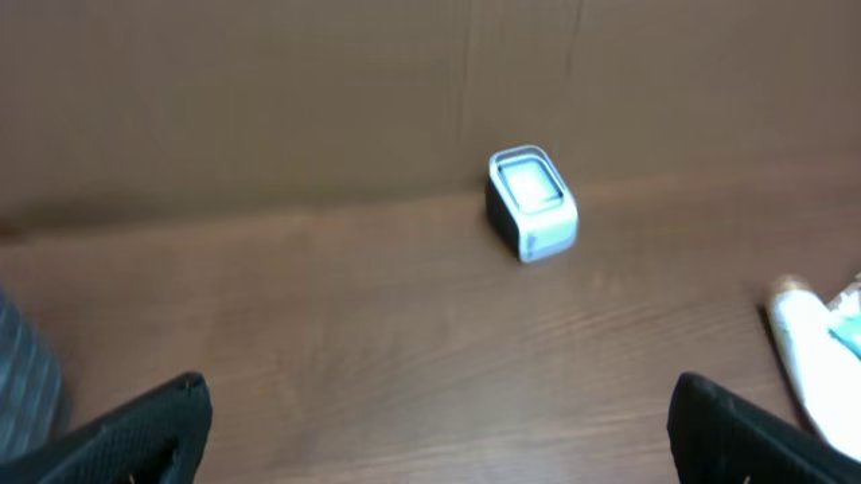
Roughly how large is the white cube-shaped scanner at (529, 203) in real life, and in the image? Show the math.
True size ≈ 15.5 cm
Opposite edges: (502, 150), (554, 253)
Apparent size = √((554 - 502)² + (253 - 150)²) = 115 px
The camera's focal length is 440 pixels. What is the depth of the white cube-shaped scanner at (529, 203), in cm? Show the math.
Depth = focal length × true size / apparent size = 440 × 15.5 / 115 = 59.3 cm
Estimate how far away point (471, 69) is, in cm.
56.5
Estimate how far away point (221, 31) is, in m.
0.489
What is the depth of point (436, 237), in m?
0.609
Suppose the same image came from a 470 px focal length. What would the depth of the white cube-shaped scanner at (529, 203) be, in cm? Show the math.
Depth = focal length × true size / apparent size = 470 × 15.5 / 115 = 63.3 cm
